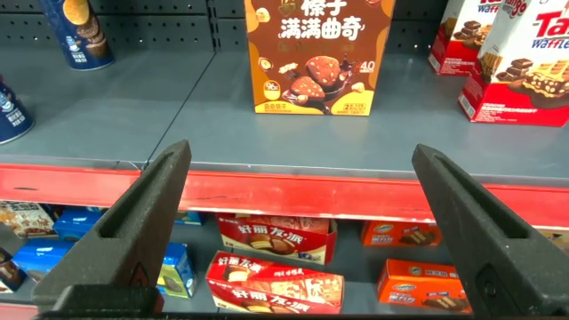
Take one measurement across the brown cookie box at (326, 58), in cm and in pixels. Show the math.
Real size ≈ 13.6 cm
Opposite edges: (250, 58), (381, 58)
Apparent size = 381 - 250 = 131 px
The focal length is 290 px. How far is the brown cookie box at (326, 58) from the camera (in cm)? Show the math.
Distance = focal length * real size / apparent size = 290 * 13.6 / 131 = 30.1 cm
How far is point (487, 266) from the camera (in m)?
0.080
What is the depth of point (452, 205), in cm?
9.8
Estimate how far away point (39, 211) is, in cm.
65.9
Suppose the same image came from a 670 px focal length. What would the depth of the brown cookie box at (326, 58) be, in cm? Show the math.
Distance = focal length * real size / apparent size = 670 * 13.6 / 131 = 69.6 cm
